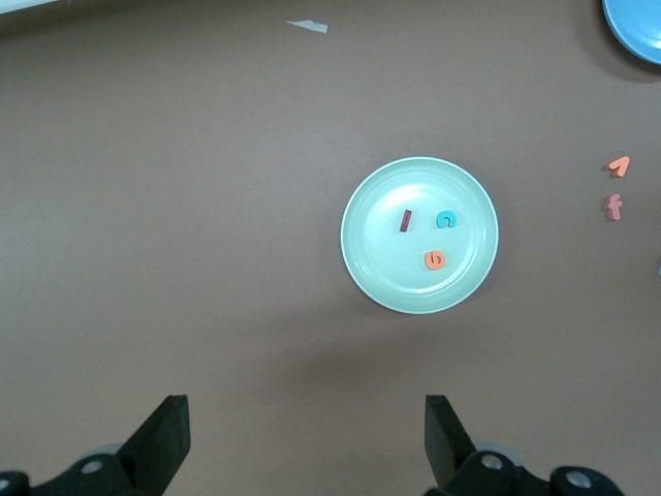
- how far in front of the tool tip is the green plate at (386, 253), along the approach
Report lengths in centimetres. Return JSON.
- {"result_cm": 36.0}
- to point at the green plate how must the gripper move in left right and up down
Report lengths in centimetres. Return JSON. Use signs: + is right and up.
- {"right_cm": 7.8, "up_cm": 2.9}
